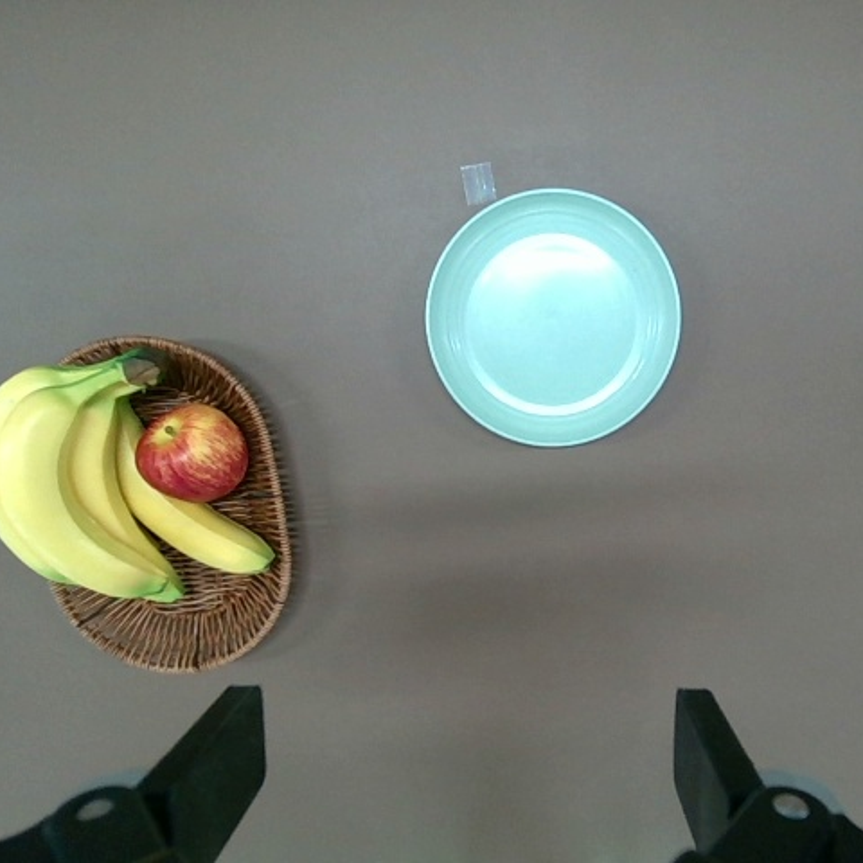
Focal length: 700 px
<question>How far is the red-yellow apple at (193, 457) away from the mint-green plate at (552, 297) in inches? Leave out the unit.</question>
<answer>11.9</answer>
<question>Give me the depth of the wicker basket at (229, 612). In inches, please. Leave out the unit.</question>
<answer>23.5</answer>
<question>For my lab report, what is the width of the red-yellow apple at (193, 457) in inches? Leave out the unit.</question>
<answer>3.0</answer>
